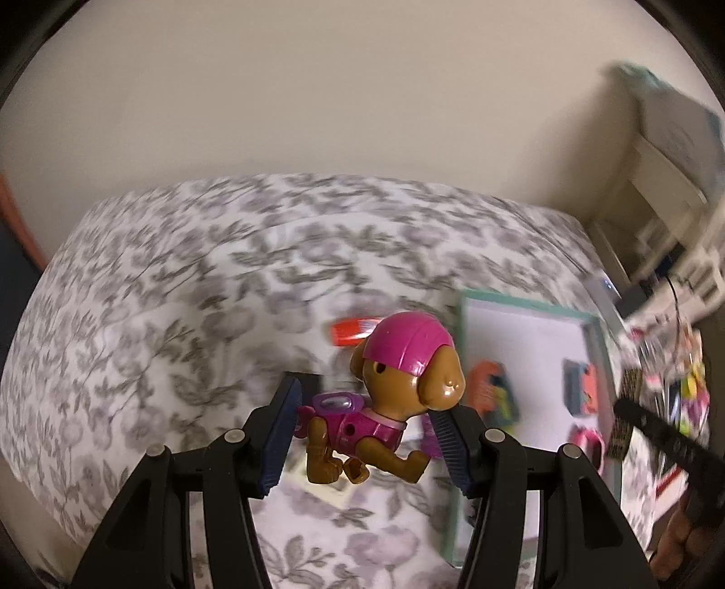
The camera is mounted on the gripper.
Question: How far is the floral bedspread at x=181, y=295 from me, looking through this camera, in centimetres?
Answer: ~31.4 cm.

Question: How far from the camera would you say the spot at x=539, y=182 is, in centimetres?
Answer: ~45.0 cm.

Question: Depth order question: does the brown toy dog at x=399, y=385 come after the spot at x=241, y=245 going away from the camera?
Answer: No.

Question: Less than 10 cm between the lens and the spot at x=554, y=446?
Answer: No.

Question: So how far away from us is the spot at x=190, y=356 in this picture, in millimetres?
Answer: ~271 mm.

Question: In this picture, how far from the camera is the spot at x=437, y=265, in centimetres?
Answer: ~35.9 cm.

